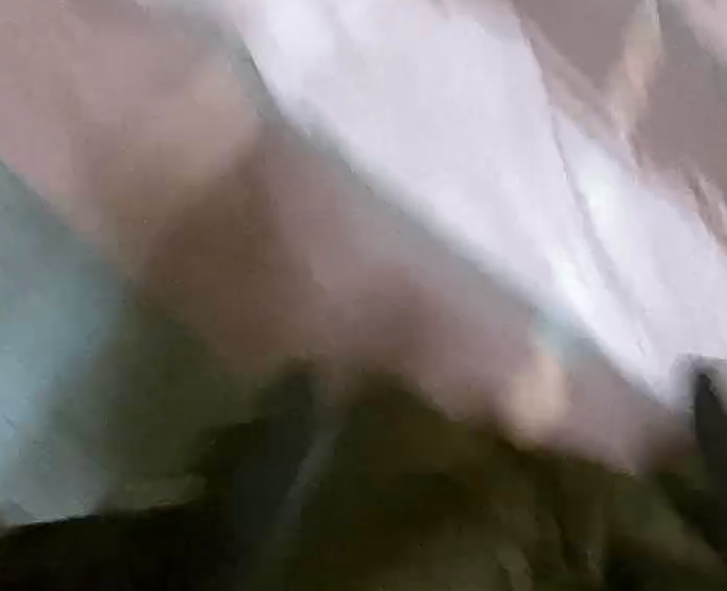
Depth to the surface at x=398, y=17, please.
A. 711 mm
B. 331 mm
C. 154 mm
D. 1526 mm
B
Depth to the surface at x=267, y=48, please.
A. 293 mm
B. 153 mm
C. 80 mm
A
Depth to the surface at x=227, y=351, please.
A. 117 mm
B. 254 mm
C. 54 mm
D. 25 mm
B
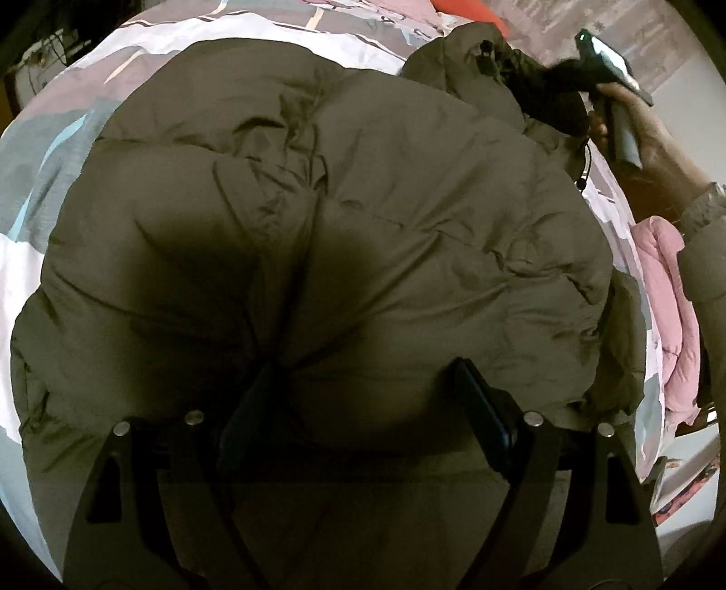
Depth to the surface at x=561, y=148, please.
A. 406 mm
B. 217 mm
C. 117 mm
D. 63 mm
B
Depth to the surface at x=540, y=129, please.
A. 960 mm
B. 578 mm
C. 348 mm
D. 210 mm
D
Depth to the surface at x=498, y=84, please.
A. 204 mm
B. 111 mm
A
